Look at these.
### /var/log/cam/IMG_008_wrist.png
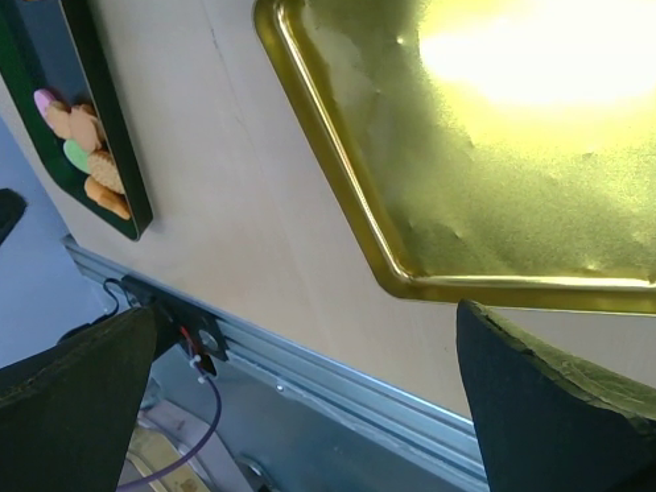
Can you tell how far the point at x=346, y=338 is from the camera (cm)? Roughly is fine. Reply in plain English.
As far as I can tell, the point at x=346, y=338 is 39 cm from the camera.

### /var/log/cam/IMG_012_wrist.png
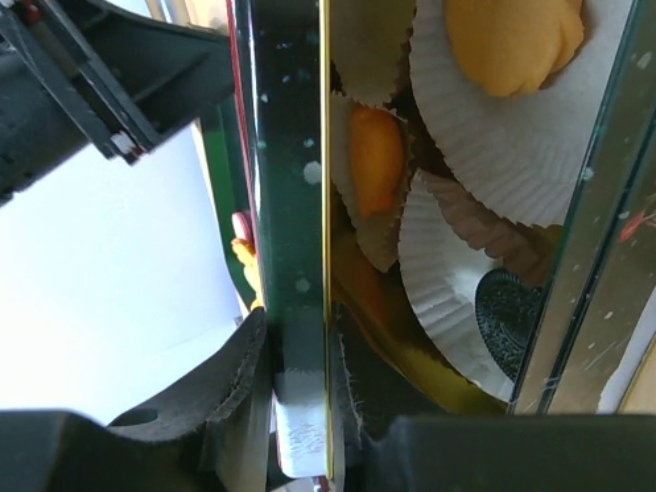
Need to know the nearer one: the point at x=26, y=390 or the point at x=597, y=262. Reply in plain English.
Checking the point at x=26, y=390 against the point at x=597, y=262, the one with less depth is the point at x=597, y=262.

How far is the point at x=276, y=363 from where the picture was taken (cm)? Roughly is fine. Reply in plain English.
Relative to the camera, the point at x=276, y=363 sits at a depth of 13 cm.

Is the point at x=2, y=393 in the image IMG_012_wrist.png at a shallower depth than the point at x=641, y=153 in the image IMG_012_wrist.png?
no

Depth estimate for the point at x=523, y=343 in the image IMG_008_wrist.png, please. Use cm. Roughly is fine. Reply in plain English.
The z-distance from the camera to the point at x=523, y=343 in the image IMG_008_wrist.png is 11 cm.

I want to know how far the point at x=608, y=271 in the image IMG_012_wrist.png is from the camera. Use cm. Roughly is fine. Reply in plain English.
From the lens, the point at x=608, y=271 in the image IMG_012_wrist.png is about 13 cm away.

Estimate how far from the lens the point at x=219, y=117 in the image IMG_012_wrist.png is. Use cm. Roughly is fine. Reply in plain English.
The camera sees the point at x=219, y=117 in the image IMG_012_wrist.png at a depth of 51 cm.

